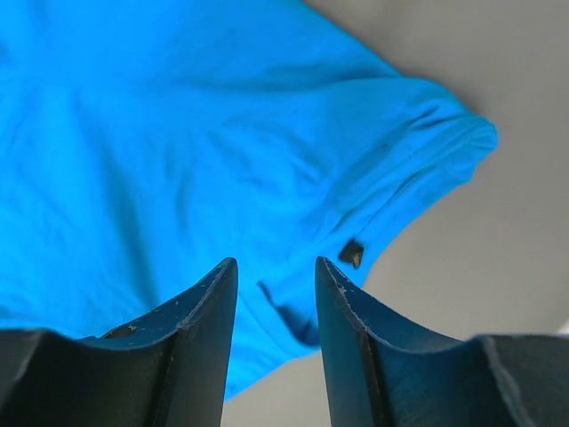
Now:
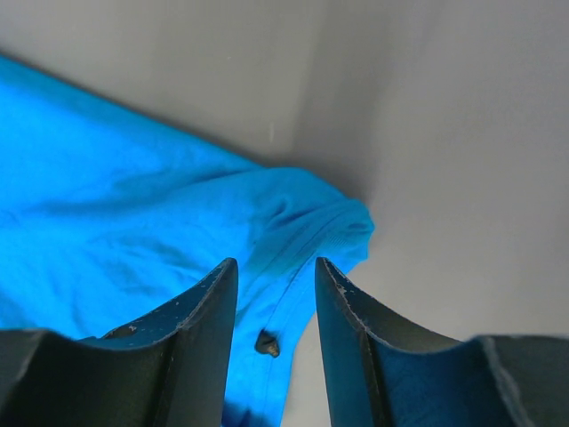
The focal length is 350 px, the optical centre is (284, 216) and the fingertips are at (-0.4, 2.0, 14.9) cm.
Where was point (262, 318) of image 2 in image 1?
[356, 227]
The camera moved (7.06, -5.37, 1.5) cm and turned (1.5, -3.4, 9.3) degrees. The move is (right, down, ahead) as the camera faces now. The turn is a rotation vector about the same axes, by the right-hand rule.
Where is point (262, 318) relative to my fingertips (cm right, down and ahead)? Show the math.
Same point in image 1: (356, 227)
Lens distortion: small
With the camera's turn undone = (356, 227) rotated by (-1.5, 3.4, -9.3) degrees = (380, 223)
Parallax in x = 380 − 262 = 118 px
Pixels from centre = 380 − 284 = 96 px
Depth = (focal length × move right − pixels from centre × move ahead) / parallax = (350 × 7.06 − 96 × 1.5) / 118 = (2471 − 144) / 118 = 2327 / 118 = 19.7 cm
Right of the camera = (x − centre x) × depth / focal length = (262 − 284) × 19.7 / 350 = -1.2 cm
Down from the camera = (y − centre y) × depth / focal length = (318 − 216) × 19.7 / 350 = 5.7 cm
Offset = (right, down, depth) − fingertips = (-1.2, 5.7, 19.7) − (-0.4, 2.0, 14.9) = (-0.8, 3.7, 4.8) cm
Between the fingers? no
